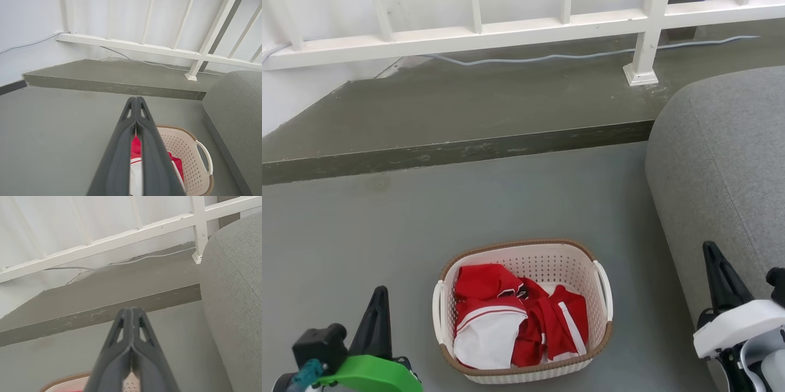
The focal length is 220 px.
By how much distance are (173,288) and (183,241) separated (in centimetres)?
35.4

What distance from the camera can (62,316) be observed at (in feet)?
2.672

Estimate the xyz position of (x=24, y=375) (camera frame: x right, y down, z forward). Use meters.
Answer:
(-0.368, 0.283, 0.731)

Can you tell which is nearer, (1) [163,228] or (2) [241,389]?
(2) [241,389]

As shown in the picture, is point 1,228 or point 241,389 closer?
point 241,389

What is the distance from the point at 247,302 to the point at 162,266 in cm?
60.2

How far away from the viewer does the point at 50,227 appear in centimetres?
99.2

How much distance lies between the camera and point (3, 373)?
30.33 inches

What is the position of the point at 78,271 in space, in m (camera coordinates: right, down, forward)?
(-0.259, -0.111, 1.070)

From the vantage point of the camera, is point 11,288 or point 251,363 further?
point 11,288

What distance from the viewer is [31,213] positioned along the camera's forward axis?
919mm

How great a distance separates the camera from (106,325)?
810mm

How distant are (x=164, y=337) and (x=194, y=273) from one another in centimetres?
26.0

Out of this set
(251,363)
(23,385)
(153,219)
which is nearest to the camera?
(251,363)

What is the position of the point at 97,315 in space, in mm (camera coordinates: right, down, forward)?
(-125, 80, 808)

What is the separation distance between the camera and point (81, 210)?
95.7 centimetres

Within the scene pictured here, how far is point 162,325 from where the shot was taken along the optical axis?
2.376 feet

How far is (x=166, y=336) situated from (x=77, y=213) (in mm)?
515

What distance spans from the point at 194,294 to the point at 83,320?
1.360 feet

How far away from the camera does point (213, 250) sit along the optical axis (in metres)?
0.434

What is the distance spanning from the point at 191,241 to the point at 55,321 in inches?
26.48

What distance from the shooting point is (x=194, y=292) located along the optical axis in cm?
75.2

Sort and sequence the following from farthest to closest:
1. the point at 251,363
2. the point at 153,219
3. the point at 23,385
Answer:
the point at 153,219 > the point at 23,385 > the point at 251,363
